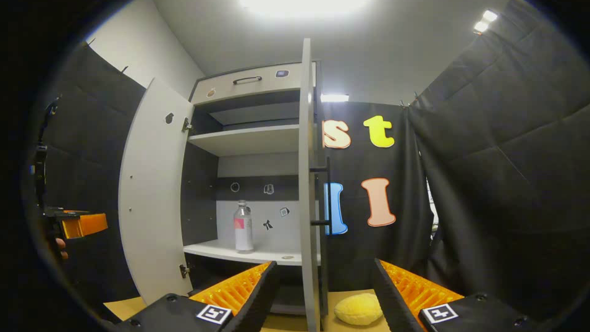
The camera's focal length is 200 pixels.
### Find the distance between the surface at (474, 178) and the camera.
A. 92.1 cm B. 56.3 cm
B

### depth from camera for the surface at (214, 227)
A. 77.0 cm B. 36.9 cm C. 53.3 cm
A

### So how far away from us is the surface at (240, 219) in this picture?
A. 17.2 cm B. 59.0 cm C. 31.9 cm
B

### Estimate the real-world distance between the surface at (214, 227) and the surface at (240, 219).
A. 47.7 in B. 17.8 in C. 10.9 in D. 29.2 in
C

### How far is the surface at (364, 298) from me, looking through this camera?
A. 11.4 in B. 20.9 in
B

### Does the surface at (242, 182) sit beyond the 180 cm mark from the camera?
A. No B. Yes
A

